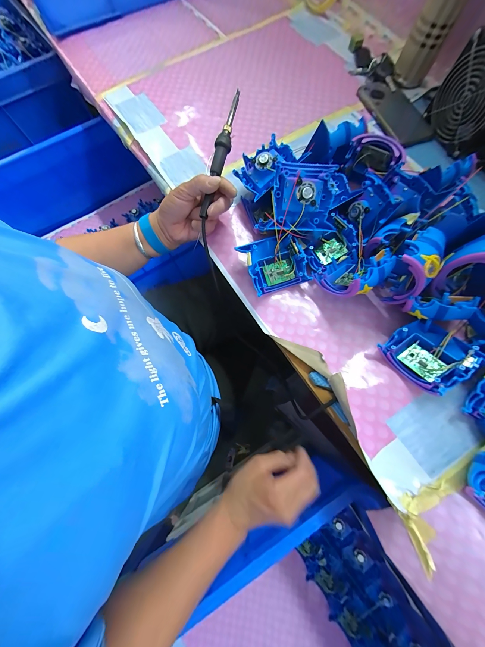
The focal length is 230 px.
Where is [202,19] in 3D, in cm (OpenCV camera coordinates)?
(-9.9, -75.5, 57.1)

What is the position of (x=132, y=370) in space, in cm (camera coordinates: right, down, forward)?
(-10.7, 4.6, 22.4)

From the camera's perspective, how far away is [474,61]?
1.110 feet

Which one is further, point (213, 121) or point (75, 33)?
point (75, 33)

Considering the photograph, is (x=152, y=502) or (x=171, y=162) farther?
(x=171, y=162)

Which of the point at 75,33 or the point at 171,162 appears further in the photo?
the point at 75,33

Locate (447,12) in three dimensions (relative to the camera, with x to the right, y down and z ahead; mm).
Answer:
(325, -493, 364)

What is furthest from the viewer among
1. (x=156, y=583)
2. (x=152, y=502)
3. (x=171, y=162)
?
(x=171, y=162)

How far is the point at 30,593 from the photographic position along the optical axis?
0.114 m

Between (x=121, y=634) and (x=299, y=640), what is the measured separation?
0.532 meters

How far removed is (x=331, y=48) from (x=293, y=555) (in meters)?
1.169

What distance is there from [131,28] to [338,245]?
0.753 m

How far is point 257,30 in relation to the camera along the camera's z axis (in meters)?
0.526

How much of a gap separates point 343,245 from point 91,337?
34.0 centimetres

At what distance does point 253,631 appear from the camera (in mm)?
511

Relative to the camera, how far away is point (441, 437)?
0.265 meters

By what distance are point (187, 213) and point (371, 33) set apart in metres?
0.600

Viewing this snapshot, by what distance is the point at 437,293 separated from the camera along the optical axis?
0.945ft

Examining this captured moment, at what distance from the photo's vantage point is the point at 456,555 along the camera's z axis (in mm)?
236

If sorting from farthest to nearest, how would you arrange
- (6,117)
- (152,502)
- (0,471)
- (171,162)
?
(6,117) > (171,162) > (152,502) > (0,471)

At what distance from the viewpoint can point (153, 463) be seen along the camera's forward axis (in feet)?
0.656

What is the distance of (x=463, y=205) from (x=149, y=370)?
1.383 feet

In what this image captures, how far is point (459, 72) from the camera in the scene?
35.9 cm
